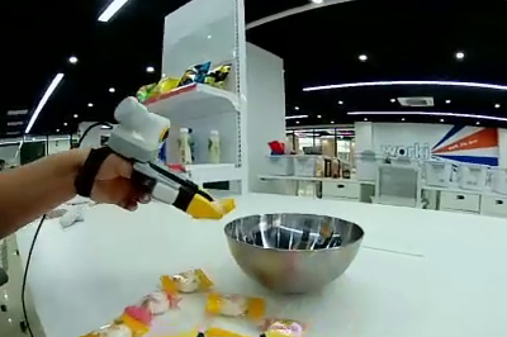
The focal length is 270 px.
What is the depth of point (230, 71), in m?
1.321
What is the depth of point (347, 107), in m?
5.596
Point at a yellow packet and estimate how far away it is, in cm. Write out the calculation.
Pixel: (192, 280)
Endpoints: (162, 286), (207, 278)
Size in pixels = √((207 - 162)² + (286 - 278)²) = 46 px
Physical size ≈ 6.9 cm
Distance from the camera = focal length × physical size / size in pixels = 270 × 6.9 / 46 = 40.5 cm
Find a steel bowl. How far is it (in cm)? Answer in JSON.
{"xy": [288, 251], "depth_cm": 28.2}
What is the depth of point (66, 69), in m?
3.628
